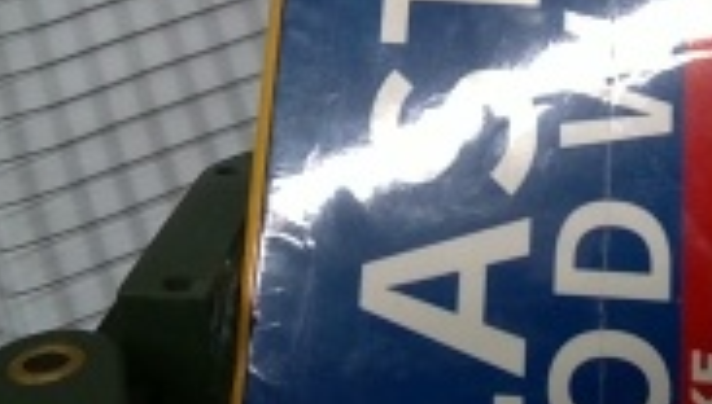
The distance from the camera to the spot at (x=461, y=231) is 78 mm.
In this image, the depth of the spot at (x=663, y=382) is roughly 73 mm.
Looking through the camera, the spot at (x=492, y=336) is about 75 mm away.
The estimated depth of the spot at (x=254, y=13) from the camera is 274 mm.
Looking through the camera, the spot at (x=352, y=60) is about 83 mm away.
